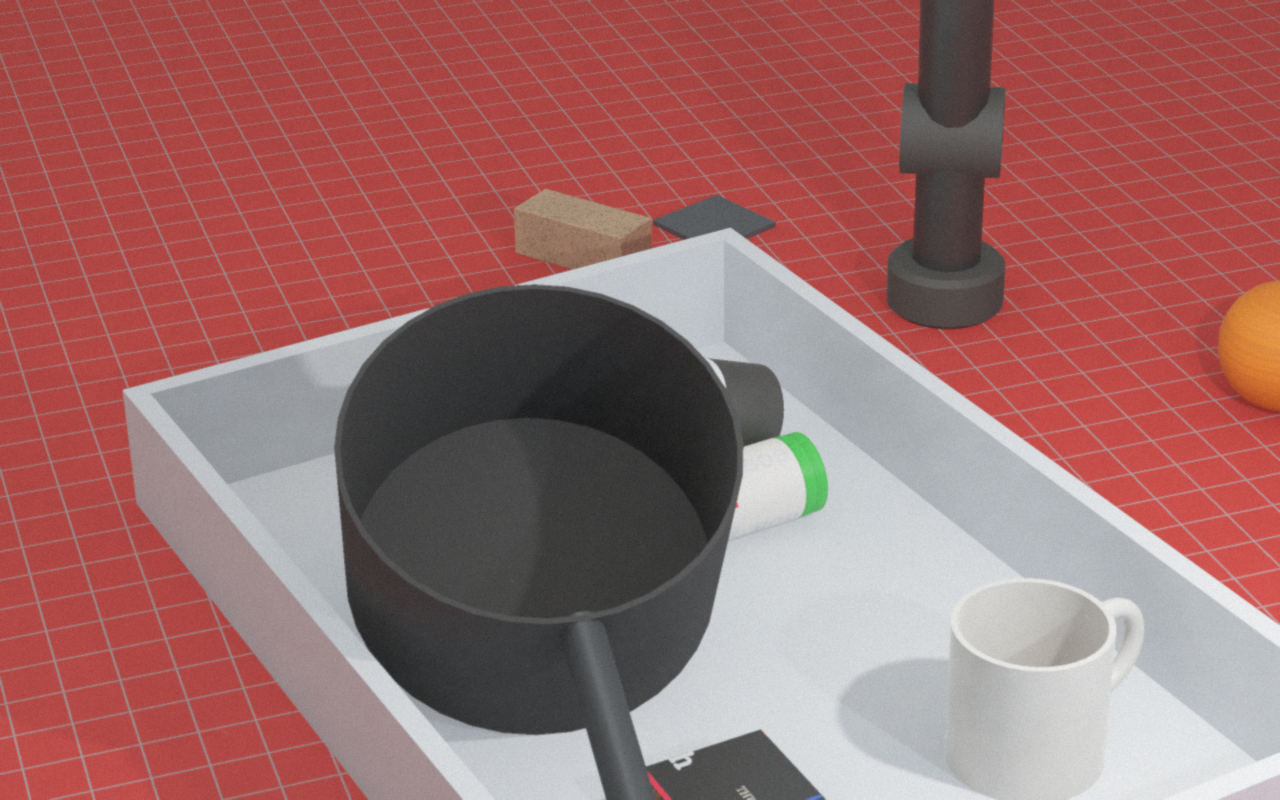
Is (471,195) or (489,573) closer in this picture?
(489,573)

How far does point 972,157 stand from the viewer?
5.549 feet

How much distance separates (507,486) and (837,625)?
0.19 meters

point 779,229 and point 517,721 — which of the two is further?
point 779,229

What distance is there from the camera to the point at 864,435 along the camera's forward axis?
1.60 metres

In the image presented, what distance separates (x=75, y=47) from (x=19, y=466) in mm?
654

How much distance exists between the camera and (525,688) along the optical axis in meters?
1.33

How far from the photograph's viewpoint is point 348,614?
1.47 metres

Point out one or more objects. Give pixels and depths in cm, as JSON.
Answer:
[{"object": "box", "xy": [577, 230], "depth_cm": 180.8}, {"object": "mug", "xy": [1034, 708], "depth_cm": 129.1}]

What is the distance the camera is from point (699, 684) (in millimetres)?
1409

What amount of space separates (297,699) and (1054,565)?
40.7 cm

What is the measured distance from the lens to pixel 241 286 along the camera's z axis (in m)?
1.81

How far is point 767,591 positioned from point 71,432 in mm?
452

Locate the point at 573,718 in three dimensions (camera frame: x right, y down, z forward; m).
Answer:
(-0.033, 0.159, 1.362)

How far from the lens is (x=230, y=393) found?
5.124ft

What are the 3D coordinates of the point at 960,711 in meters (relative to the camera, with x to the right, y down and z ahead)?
(0.154, 0.150, 1.318)

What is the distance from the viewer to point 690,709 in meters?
1.39

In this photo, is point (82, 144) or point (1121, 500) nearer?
point (1121, 500)
